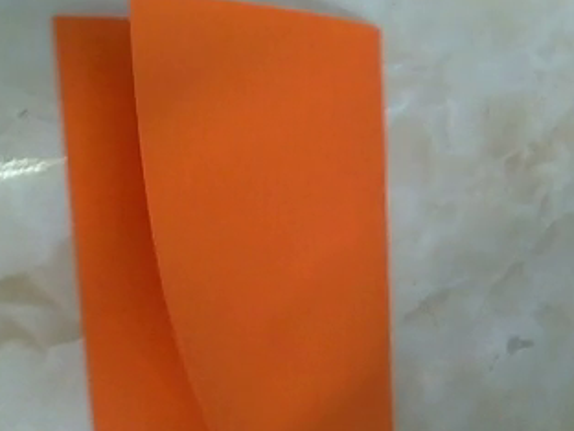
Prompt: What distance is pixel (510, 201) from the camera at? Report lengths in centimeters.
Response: about 25.6 centimetres

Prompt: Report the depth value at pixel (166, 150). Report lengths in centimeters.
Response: about 18.8 centimetres

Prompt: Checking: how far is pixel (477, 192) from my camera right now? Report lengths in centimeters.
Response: about 24.7 centimetres

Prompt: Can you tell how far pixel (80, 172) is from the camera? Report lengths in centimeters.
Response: about 18.0 centimetres

